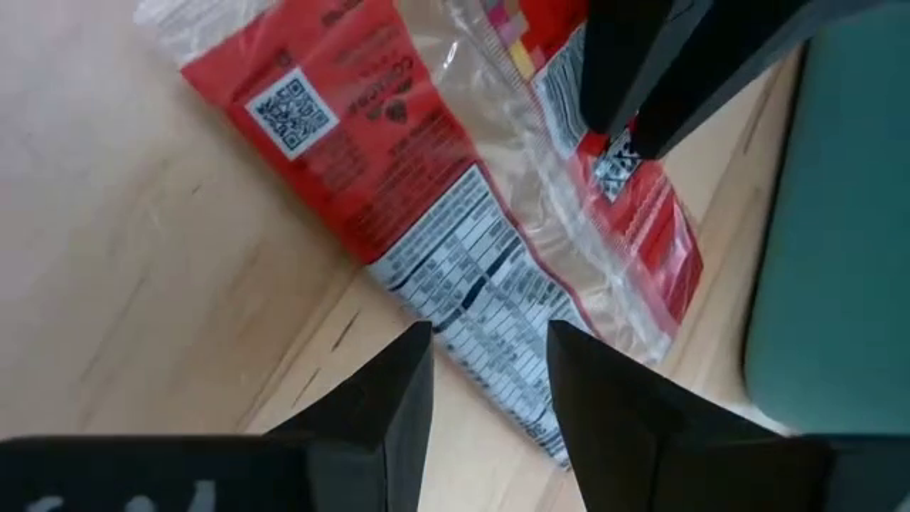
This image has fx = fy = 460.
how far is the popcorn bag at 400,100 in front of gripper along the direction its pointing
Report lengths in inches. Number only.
0.8

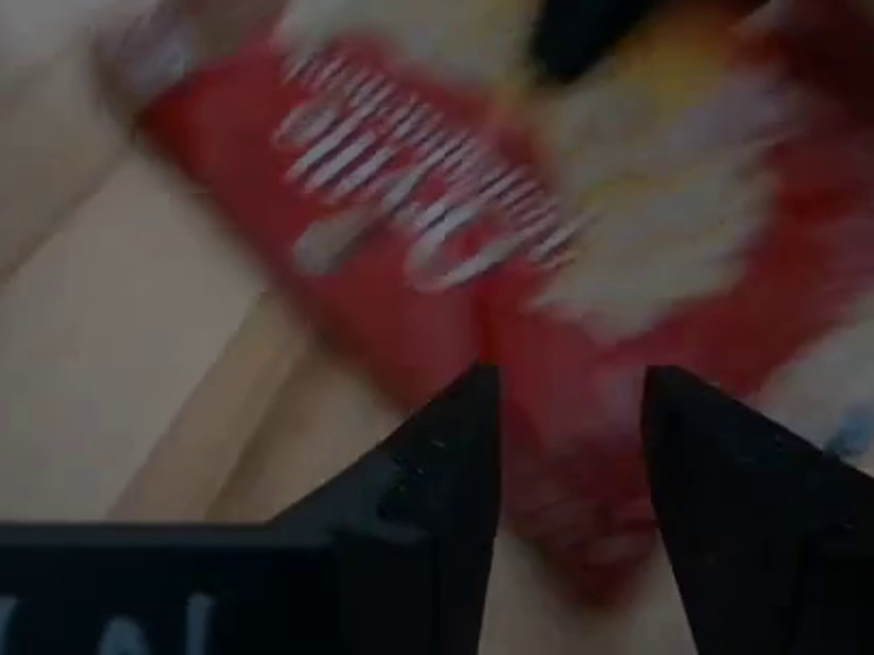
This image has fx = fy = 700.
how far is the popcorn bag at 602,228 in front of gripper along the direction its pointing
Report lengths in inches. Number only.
1.2

